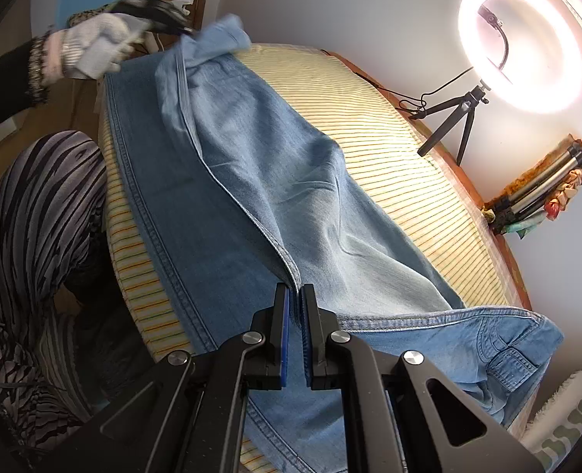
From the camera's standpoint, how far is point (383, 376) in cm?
6.4

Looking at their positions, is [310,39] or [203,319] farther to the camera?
[310,39]

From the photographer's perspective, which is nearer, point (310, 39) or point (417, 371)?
point (417, 371)

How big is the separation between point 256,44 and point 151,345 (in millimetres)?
631

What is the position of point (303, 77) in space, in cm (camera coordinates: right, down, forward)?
(2.5, -32.1, 41.4)

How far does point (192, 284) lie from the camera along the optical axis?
0.611 ft

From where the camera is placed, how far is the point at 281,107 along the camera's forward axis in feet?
0.990

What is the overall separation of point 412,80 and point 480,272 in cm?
47.3

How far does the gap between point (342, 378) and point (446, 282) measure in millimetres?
271

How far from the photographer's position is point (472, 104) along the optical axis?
0.342 m

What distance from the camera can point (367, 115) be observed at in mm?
411

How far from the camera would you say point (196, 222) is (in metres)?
0.208

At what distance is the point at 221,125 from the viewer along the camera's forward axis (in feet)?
0.824

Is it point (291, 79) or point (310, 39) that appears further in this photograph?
point (310, 39)

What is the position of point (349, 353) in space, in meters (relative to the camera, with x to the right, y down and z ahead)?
(0.018, 0.037, 0.069)

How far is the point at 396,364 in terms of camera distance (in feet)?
0.221

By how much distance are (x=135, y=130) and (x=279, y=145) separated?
0.635 ft

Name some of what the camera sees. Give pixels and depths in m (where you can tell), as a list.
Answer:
- yellow striped mattress cover (385,147): 0.378 m
- glowing ring light (521,47)
